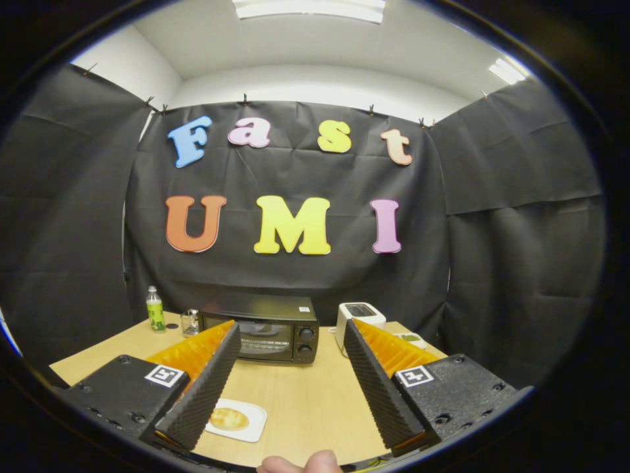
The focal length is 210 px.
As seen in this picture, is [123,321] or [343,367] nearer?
[343,367]

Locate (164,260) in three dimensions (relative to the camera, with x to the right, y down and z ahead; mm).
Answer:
(-705, 124, 826)

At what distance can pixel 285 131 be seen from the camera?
1055mm

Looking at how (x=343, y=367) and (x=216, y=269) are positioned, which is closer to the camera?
(x=343, y=367)

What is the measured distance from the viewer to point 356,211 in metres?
1.038

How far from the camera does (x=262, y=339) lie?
49.6 cm

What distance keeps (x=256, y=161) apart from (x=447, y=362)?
1.125m

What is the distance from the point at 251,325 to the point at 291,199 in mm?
707

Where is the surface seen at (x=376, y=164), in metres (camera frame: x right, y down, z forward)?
(0.343, -0.453, 1.091)

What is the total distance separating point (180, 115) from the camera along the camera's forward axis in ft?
3.132

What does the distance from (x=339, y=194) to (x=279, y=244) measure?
1.369 feet

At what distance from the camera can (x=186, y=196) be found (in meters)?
0.914

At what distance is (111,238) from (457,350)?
1915 mm

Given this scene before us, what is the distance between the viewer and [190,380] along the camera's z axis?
0.199 feet

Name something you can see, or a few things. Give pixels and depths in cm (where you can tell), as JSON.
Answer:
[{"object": "toaster oven", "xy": [260, 335], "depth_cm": 49.5}, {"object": "white plate", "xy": [254, 426]}, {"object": "food", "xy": [229, 417]}]

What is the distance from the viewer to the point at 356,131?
1.125 m

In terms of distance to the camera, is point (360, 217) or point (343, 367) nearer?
point (343, 367)

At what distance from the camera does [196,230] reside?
0.891 meters
